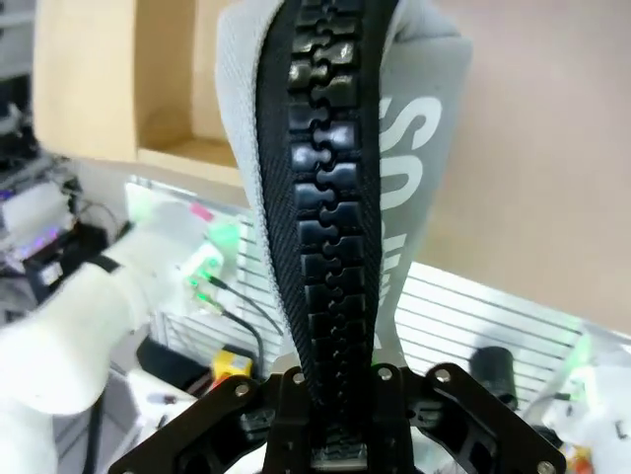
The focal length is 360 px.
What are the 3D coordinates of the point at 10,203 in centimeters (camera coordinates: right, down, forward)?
(-175.8, -22.9, 151.3)

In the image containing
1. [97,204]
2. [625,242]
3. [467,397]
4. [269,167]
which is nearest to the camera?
[269,167]

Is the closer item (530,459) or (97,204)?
(530,459)

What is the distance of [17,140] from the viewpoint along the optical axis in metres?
1.44

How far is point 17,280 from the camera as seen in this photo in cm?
177.3

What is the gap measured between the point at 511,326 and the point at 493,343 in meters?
0.04

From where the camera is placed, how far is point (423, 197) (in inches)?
3.89

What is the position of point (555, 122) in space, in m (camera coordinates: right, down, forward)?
(0.197, -0.099, 0.238)

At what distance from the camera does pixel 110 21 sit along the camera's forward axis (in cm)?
22.2

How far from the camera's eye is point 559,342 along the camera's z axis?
0.47 metres

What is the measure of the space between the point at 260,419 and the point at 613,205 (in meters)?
0.34

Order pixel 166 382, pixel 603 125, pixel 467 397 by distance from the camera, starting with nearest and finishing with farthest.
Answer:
pixel 467 397 → pixel 603 125 → pixel 166 382

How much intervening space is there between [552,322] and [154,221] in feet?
2.13

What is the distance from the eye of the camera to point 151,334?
2.663 feet

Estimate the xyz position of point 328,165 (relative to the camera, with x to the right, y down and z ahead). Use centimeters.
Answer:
(0.2, -1.4, 6.4)

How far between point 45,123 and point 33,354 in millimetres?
252

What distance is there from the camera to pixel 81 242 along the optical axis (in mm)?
1789

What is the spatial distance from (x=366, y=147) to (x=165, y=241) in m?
0.51

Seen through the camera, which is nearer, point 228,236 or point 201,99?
point 201,99

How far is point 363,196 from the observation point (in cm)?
6.7

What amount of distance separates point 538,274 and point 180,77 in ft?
1.29

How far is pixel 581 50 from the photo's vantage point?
201 mm

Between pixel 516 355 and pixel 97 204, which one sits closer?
pixel 516 355
